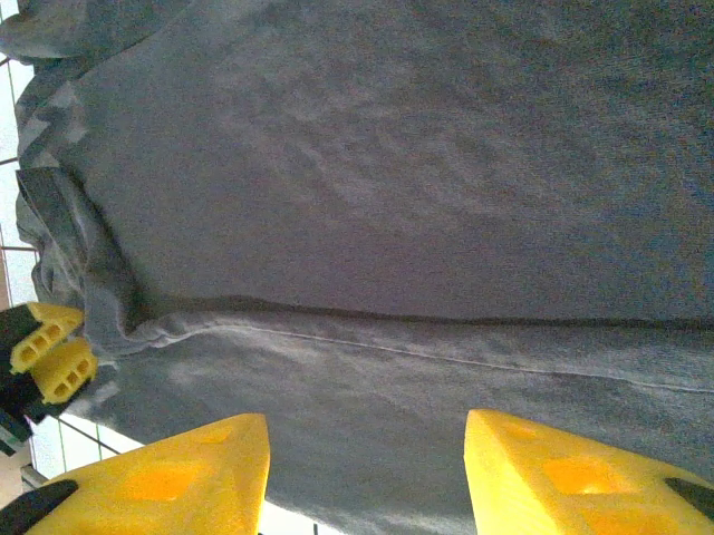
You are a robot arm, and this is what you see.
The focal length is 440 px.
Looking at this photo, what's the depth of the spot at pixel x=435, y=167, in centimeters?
About 19.9 cm from the camera.
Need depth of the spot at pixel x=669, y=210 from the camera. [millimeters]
Approximately 151 mm.
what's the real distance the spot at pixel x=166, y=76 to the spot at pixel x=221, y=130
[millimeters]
Around 71 mm, point to point.
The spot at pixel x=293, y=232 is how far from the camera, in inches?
Close to 10.0 in.
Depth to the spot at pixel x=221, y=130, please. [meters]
0.280 m.
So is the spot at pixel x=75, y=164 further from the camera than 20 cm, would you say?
yes
